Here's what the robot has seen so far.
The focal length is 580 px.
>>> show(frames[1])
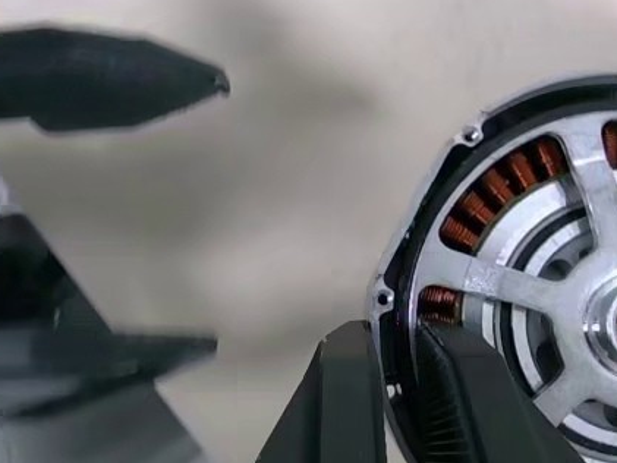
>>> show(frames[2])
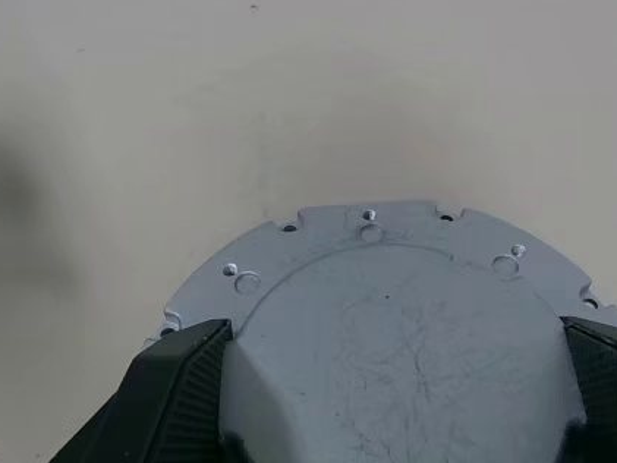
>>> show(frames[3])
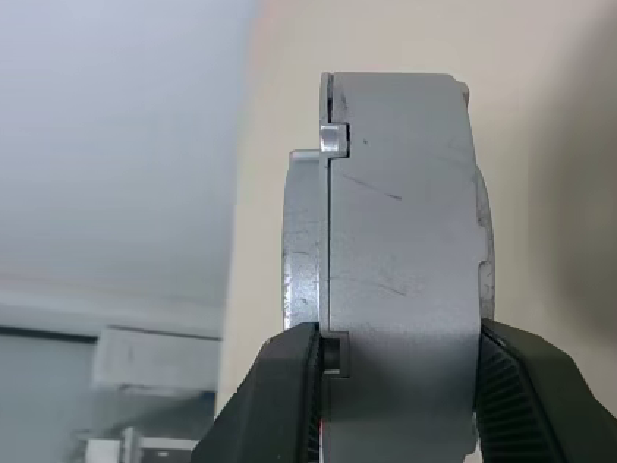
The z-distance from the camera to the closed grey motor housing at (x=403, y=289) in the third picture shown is 8.9cm.
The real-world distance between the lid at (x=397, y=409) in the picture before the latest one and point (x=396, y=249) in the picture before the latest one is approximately 3.2cm.
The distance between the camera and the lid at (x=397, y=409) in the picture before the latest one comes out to 8.6cm.
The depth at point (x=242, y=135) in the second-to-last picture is 17.4cm.
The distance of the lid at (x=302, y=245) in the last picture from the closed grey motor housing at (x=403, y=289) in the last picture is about 2.0cm.
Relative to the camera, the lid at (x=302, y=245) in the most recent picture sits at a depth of 9.9cm.
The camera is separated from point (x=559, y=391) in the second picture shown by 8.7cm.
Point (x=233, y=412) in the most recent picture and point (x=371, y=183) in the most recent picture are 4.5cm apart.
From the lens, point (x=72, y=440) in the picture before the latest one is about 6.4cm away.
